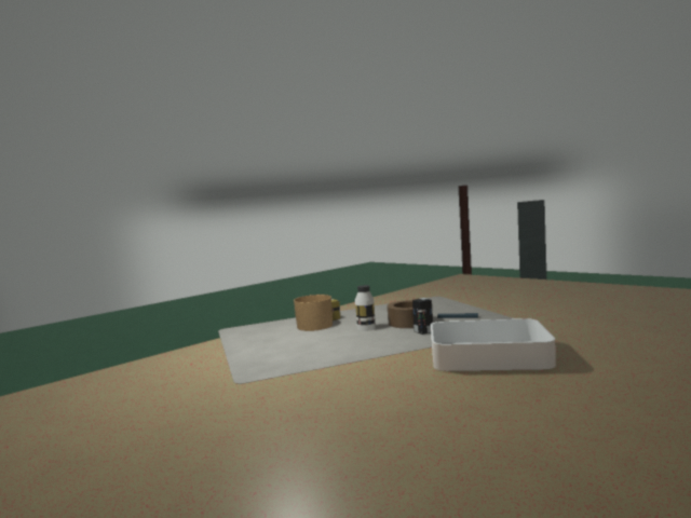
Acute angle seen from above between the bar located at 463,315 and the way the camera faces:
73 deg
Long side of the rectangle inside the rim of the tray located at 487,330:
0.208 metres
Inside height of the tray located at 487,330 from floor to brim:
0.046 metres
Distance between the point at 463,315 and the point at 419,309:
0.182 metres
